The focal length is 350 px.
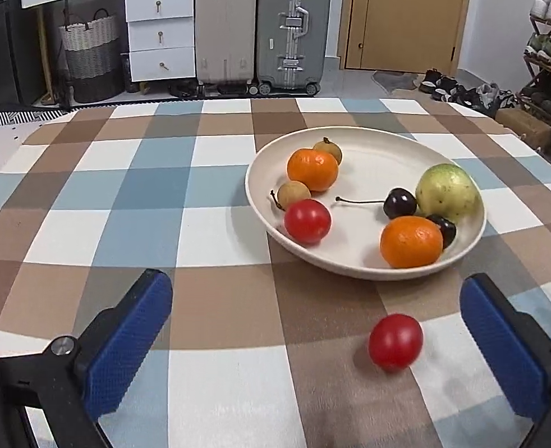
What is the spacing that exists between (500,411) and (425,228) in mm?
128

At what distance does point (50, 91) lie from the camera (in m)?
1.511

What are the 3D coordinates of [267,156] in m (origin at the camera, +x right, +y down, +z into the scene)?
(-0.007, -0.059, 0.297)

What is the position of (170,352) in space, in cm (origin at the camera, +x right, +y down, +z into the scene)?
(-6.0, 7.4, 18.1)

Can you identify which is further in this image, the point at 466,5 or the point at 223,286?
the point at 466,5

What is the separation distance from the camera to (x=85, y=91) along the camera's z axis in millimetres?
1480

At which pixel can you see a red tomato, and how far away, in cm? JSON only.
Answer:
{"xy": [306, 219], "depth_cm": 23.1}

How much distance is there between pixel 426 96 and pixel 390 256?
1.795 metres

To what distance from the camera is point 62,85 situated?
1.511 meters

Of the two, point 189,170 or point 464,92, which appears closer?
point 189,170

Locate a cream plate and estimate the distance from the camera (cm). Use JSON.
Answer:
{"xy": [381, 151], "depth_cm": 33.0}

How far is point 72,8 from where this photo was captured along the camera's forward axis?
1446 mm

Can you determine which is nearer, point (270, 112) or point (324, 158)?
point (324, 158)

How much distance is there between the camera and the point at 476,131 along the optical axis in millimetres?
414

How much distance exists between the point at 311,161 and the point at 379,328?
14.8 centimetres

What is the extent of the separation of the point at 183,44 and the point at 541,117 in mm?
1705

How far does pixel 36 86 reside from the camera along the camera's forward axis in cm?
146.3

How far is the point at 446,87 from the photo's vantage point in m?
1.642

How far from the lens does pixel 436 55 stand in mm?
1948
